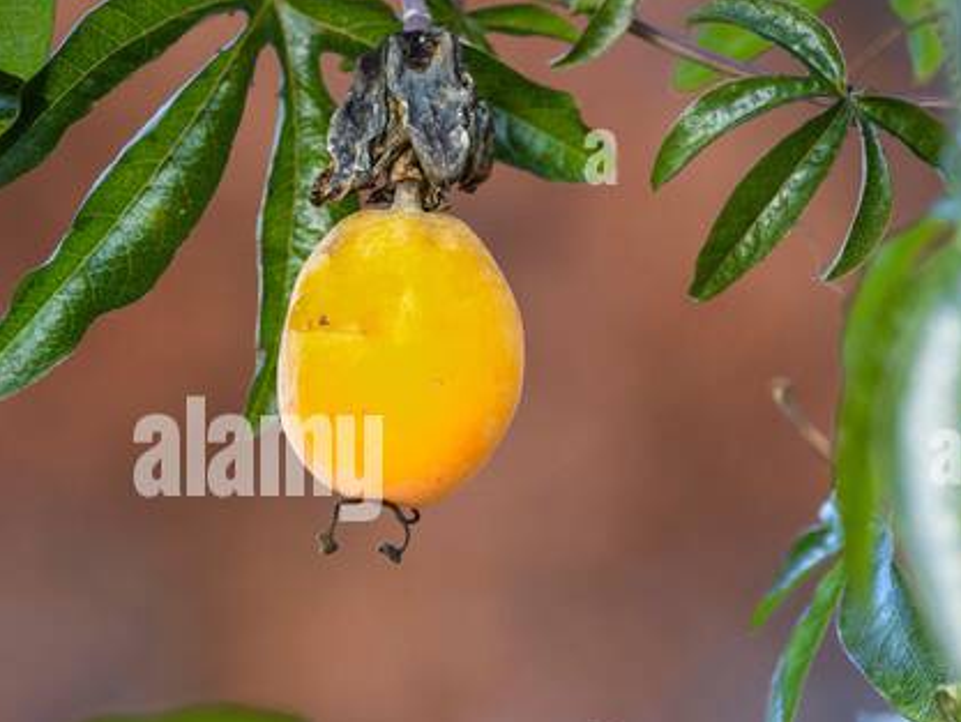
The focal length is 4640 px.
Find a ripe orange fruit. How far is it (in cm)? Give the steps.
Pixel: (397, 356)
Edge pixels: (381, 499), (413, 199)
Size in pixels = sqrt((413 - 381)^2 + (499 - 199)^2) = 302 px
Physical size: about 6.3 cm
Distance from the camera = focal length * physical size / size in pixels = 4640 * 6.3 / 302 = 96.8 cm
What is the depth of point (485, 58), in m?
1.018
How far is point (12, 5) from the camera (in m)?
1.032
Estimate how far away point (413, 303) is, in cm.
97.1
